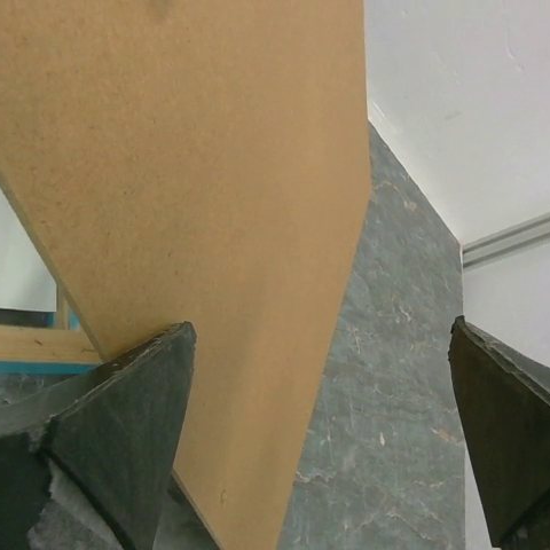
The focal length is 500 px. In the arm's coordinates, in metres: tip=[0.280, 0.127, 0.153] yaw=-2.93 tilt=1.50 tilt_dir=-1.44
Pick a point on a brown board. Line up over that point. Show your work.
Brown board: pixel (164, 114)
Where the gripper would land: (204, 376)
Error right in the picture ≈ -0.062 m
Error up in the picture ≈ 0.044 m
Picture right, in the arm's axes = (cos(yaw), sin(yaw)) = (cos(-2.93), sin(-2.93)) = (-0.978, -0.210)
Picture up, in the arm's axes = (-sin(yaw), cos(yaw)) = (0.210, -0.978)
Move = error right × picture right + error up × picture up = -0.062 × (-0.978, -0.210) + 0.044 × (0.210, -0.978) = (0.070, -0.030) m
New position = tip + move = (0.280, 0.127) + (0.070, -0.030) = (0.350, 0.097) m
Length of the move = √(0.070² + (-0.030)²) = 0.076 m
Lined up to begin with (within 0.02 m)? 0.076 ≥ 0.02, so no
